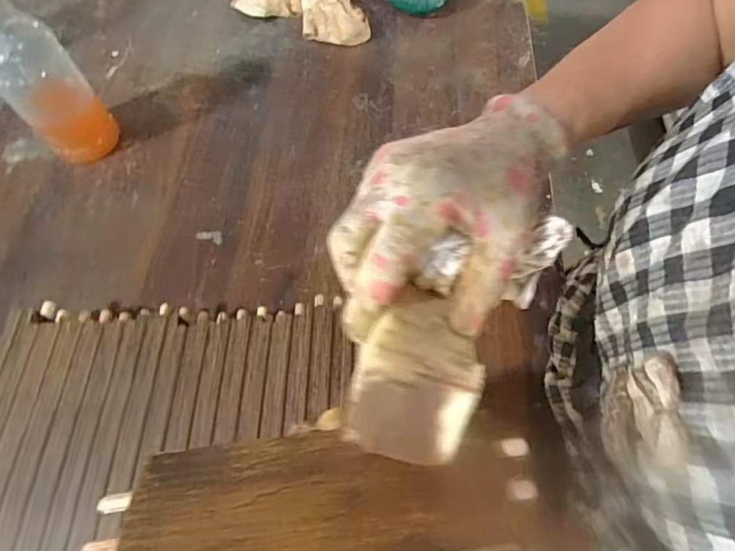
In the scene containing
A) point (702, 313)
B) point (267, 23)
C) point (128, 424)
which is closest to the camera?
point (702, 313)

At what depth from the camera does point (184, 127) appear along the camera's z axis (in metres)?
0.555

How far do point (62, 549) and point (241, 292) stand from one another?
0.203 metres

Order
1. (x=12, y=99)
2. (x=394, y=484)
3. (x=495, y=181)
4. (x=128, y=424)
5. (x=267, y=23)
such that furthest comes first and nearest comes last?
(x=267, y=23) → (x=12, y=99) → (x=128, y=424) → (x=394, y=484) → (x=495, y=181)

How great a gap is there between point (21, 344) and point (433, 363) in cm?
32.6

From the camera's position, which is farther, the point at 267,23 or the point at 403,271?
the point at 267,23

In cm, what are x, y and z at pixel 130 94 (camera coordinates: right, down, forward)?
(-25.6, -20.2, 58.7)

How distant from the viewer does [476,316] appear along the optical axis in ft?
0.803

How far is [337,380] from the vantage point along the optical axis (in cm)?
38.2

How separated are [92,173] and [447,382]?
0.463 metres

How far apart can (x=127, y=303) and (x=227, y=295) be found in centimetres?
8.1

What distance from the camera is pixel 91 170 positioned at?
1.771ft

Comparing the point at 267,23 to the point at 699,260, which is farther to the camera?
the point at 267,23

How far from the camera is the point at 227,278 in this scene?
1.600ft

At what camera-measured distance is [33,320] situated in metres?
0.417

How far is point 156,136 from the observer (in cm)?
55.5

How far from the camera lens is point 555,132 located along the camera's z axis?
0.251m

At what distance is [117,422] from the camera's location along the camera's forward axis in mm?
381

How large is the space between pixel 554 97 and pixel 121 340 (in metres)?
0.337

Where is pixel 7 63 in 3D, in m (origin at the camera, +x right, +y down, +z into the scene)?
(-0.287, -0.175, 0.442)

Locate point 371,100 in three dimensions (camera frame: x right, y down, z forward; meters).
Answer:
(0.006, -0.196, 0.561)

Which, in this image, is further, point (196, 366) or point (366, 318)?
point (196, 366)

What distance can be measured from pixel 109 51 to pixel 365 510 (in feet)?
1.914
